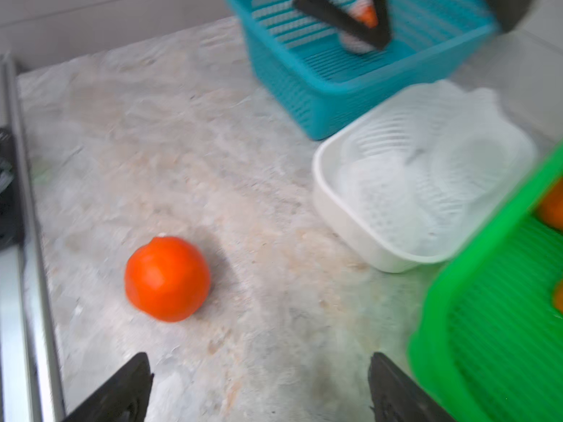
Query: Where along the depth axis is the orange at [168, 276], counting from the camera, in m? Leave out the unit.
Result: 0.214
Query: Let's figure out how wide the orange at [168, 276] is. I need it in m. Leave out the unit.
Result: 0.078
